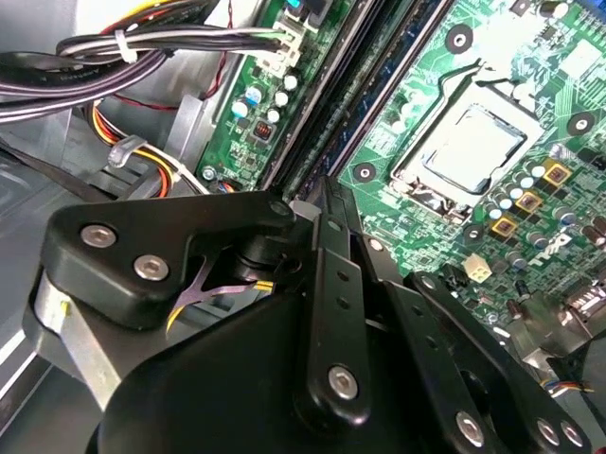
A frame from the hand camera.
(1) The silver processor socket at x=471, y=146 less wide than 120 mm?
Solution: Yes
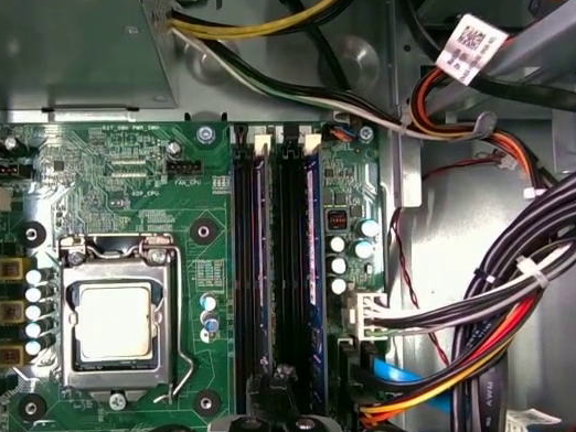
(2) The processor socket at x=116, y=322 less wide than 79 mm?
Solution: Yes
